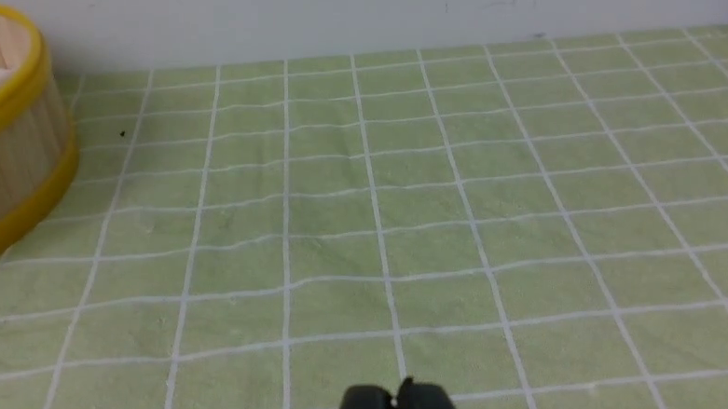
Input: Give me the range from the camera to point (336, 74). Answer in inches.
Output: 23.0 inches.
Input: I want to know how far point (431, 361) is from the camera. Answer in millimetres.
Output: 342 millimetres.
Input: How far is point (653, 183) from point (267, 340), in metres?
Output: 0.221 metres.
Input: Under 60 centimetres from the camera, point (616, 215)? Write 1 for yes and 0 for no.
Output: 1
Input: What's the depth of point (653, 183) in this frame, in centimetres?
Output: 44.2 centimetres.
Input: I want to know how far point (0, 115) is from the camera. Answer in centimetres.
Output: 42.1 centimetres.
